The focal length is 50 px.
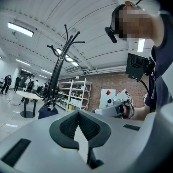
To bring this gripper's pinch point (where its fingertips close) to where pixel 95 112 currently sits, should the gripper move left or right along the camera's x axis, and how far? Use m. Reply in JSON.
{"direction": "right", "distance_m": 0.034}

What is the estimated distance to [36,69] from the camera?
3399mm

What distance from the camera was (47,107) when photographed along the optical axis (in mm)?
212

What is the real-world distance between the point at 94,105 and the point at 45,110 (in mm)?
2577

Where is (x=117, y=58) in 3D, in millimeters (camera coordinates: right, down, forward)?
(1407, -1193, 1980)

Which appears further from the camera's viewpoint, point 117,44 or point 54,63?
point 54,63

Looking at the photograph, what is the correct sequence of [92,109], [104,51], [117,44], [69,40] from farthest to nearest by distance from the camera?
1. [92,109]
2. [104,51]
3. [117,44]
4. [69,40]

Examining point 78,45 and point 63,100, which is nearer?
point 78,45

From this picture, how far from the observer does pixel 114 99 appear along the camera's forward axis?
0.21 metres

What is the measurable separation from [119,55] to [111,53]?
1.176 ft

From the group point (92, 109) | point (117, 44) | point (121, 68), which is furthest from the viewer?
point (92, 109)

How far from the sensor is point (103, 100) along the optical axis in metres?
1.83

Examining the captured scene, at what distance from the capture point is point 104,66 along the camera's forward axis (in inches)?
106.91

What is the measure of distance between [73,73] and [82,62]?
1.19 m

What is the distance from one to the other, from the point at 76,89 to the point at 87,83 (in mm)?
650

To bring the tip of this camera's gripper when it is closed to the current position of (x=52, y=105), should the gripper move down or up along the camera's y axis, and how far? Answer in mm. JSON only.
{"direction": "down", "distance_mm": 62}

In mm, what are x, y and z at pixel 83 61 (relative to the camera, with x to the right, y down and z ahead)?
(-109, -1178, 2231)

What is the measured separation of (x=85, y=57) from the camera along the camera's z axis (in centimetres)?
220.7

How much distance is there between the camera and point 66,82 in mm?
3202

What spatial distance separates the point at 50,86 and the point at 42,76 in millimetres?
5397

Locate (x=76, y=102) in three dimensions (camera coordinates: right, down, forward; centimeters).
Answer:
(-50.0, 81.9, 253.1)

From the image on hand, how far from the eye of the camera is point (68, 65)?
2.85 meters

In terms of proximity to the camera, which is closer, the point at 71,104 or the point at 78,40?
the point at 78,40

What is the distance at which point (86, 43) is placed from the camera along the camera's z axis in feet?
4.93

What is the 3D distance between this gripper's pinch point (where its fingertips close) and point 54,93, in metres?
0.29

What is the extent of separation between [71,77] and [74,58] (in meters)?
1.86

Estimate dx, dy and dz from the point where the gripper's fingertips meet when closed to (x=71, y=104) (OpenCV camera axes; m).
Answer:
(-0.756, 0.930, 2.453)
